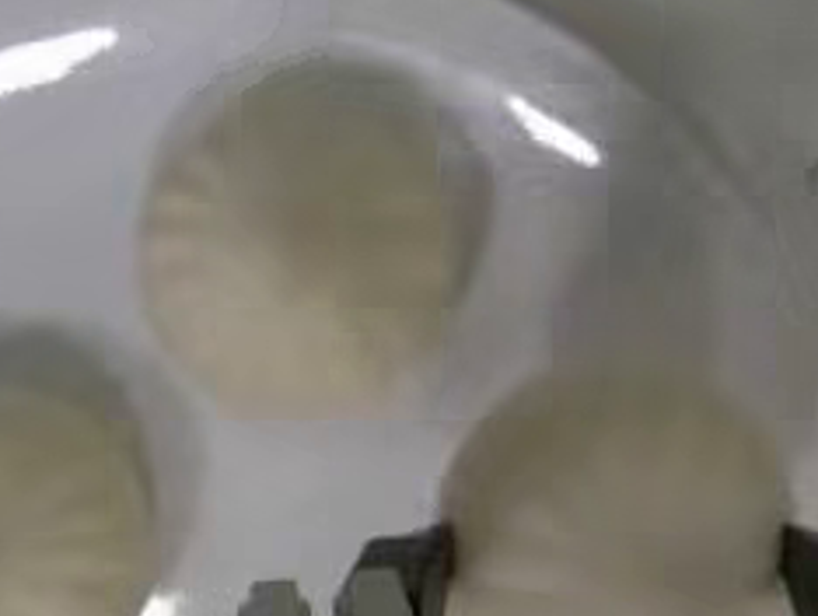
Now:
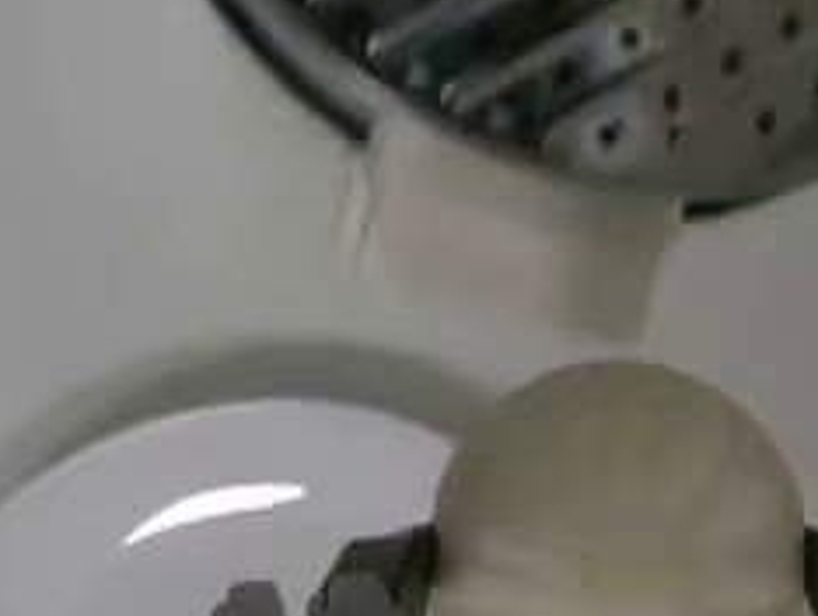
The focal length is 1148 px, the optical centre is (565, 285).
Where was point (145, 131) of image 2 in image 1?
out of view
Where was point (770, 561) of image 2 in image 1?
moved
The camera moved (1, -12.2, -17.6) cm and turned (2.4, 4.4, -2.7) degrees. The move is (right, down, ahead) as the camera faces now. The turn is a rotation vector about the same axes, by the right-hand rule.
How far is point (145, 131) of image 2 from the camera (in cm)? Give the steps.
Match in image 1: out of view, so can't triangulate
Depth ~ 47.0 cm
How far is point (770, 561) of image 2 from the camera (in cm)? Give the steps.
Match in image 1: it moved, so can't triangulate
Depth ~ 21.8 cm
